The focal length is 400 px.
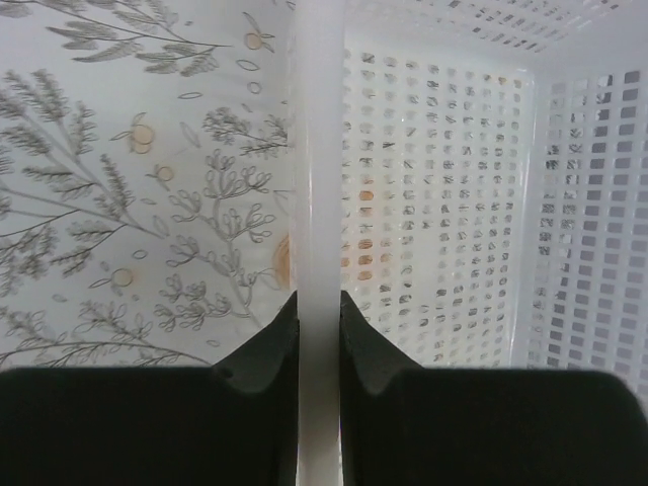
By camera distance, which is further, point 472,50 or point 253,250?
point 472,50

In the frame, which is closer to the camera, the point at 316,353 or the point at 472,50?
the point at 316,353

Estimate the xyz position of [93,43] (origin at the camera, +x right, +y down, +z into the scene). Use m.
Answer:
(-0.101, -0.090, 0.173)

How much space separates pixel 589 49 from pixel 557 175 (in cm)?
8.6

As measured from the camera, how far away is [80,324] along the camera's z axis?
18.8 centimetres

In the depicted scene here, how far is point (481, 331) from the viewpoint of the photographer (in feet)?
1.027

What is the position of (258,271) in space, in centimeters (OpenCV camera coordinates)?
(-3.7, 1.4, 22.3)

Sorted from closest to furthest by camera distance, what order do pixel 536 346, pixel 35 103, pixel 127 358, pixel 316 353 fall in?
pixel 316 353 < pixel 35 103 < pixel 127 358 < pixel 536 346

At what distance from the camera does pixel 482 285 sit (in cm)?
30.6

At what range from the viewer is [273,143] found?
0.705 ft

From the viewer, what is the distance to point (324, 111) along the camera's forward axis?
108mm

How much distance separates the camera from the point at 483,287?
1.006ft

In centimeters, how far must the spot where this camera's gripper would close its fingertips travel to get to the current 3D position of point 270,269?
8.2

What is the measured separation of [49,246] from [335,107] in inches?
5.88

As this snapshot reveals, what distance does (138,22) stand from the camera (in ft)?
0.587

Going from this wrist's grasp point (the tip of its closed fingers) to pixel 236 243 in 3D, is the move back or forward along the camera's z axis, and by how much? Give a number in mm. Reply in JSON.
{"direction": "forward", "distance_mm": 65}

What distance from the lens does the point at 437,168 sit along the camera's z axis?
270mm

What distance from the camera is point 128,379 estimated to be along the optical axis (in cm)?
3.4

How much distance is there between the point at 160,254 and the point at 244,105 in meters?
0.087

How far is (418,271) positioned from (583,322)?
0.135 metres

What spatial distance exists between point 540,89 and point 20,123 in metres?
0.324

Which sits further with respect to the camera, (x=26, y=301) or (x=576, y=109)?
(x=576, y=109)

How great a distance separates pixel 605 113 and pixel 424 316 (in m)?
0.184

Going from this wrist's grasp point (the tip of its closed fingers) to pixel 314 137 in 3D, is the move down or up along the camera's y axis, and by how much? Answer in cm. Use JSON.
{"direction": "up", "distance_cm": 4.9}

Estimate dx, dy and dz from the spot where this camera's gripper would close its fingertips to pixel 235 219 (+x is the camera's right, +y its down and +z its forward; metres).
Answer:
(-0.046, -0.034, 0.063)

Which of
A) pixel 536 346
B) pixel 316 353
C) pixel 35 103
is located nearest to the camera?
pixel 316 353

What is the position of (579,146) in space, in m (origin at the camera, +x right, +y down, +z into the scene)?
(0.183, -0.073, 0.283)
